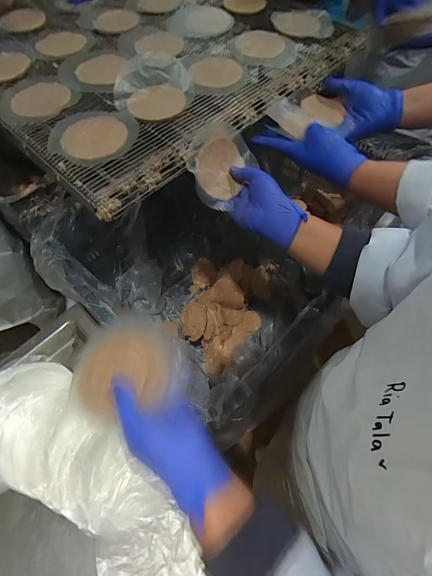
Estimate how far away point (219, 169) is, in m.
0.41
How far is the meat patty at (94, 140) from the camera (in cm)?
39.1
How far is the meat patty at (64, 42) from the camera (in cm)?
51.2
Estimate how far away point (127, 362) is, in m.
0.31
